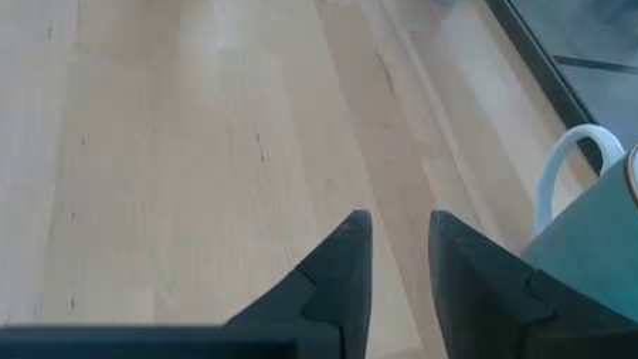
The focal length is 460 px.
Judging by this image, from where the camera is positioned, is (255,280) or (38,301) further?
(255,280)

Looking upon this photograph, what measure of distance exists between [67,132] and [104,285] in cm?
9.7

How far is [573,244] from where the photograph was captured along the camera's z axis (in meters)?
0.25

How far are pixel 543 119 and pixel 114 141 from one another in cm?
38.0

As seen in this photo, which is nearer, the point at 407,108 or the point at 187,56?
the point at 187,56

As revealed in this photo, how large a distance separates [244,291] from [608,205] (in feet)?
0.65

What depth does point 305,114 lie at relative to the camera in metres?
0.34

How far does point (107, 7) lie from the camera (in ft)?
1.12

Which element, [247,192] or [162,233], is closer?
[162,233]

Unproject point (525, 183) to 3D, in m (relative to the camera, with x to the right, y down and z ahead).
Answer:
(0.174, 0.004, 0.375)

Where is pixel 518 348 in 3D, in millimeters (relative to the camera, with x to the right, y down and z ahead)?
(28, 24, 63)

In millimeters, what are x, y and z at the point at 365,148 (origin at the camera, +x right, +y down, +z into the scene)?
(35, -23, 341)

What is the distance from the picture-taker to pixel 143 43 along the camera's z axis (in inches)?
13.06

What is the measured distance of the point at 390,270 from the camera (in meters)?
0.29

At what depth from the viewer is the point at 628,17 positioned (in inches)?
113.45

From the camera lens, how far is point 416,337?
26.7 centimetres

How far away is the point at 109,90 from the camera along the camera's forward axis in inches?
11.80

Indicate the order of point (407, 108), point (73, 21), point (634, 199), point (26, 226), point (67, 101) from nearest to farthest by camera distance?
point (634, 199)
point (26, 226)
point (67, 101)
point (73, 21)
point (407, 108)

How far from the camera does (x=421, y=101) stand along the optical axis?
1.291 ft

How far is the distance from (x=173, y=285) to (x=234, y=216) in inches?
2.05

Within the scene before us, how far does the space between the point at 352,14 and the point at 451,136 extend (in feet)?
0.52

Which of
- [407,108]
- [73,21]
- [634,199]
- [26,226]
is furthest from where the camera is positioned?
[407,108]

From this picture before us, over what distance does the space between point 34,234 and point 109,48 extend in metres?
0.14
